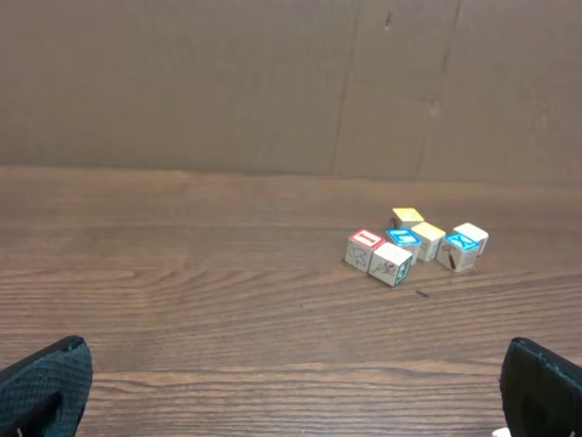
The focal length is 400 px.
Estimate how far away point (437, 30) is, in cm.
55.4
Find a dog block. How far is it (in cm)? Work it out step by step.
Location: (456, 255)
Edges: (440, 243), (474, 260)
Size in the image = √((474 − 440)² + (260 − 243)²) = 38 px
True size ≈ 4.0 cm
Depth = focal length × true size / size in the image = 400 × 4.0 / 38 = 42.1 cm
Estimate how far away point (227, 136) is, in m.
0.596
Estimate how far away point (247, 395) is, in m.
0.278
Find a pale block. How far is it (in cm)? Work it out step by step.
Location: (389, 266)
Edges: (372, 255), (408, 272)
Size in the image = √((408 − 372)² + (272 − 255)²) = 40 px
True size ≈ 4.1 cm
Depth = focal length × true size / size in the image = 400 × 4.1 / 40 = 41.0 cm
